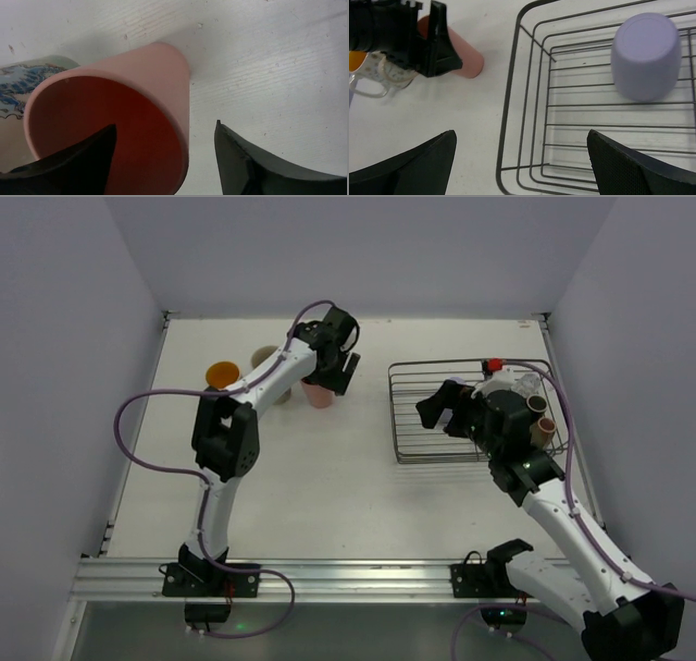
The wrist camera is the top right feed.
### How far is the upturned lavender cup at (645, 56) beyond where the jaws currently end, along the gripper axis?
About 8.1 cm.

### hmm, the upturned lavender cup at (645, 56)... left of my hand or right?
Right for the upturned lavender cup at (645, 56).

